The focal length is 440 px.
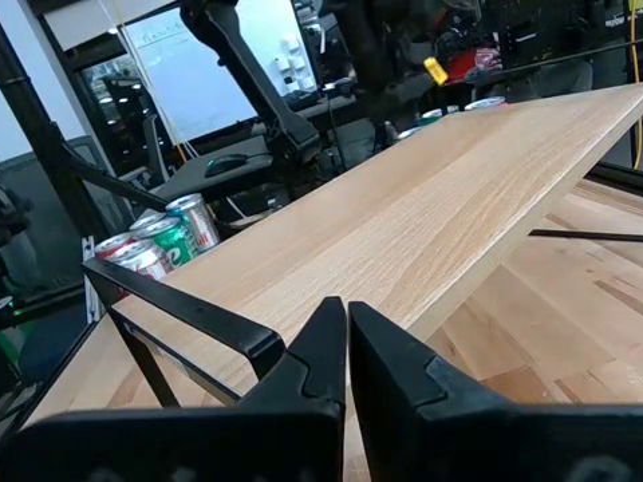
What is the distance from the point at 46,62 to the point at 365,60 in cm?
337.3

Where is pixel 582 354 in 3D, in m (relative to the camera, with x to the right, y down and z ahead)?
(0.188, 0.082, 0.313)

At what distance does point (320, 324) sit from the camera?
86 millimetres

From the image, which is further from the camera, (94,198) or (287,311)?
(94,198)

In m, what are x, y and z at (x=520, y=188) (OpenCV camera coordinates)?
(0.111, -0.029, 0.242)

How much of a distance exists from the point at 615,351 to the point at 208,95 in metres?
3.46

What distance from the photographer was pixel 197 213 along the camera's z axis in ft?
1.98

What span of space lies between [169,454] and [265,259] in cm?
23.2

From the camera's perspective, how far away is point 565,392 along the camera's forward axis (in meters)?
0.29

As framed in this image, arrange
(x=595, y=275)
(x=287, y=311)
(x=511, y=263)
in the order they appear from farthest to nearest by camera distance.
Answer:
(x=511, y=263), (x=595, y=275), (x=287, y=311)

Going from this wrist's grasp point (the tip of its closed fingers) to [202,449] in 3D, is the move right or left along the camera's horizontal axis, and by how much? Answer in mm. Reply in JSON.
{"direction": "left", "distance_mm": 18}

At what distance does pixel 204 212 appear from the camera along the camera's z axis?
0.62m

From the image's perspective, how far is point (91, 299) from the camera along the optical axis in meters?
0.68

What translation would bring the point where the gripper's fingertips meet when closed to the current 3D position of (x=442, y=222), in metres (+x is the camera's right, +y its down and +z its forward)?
(0.056, -0.028, 0.123)

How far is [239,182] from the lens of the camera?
1.17m

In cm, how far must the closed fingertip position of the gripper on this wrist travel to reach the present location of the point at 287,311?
9.1

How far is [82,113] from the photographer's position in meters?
3.38

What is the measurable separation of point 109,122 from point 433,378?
3909 millimetres

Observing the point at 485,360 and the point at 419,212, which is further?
the point at 485,360

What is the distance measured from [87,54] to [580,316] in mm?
3962

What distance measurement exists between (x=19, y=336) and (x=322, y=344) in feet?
6.76

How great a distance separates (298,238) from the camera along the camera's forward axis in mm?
279

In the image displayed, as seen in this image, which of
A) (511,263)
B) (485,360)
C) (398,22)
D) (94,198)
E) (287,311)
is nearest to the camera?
(287,311)

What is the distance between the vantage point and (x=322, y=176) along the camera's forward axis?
2.564 ft

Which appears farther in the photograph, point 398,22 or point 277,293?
point 398,22

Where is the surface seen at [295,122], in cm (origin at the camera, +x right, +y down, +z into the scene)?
(-4.3, -19.4, 70.6)

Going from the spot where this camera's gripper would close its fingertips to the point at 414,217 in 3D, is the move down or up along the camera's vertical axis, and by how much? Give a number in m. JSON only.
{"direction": "up", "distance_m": 0.032}
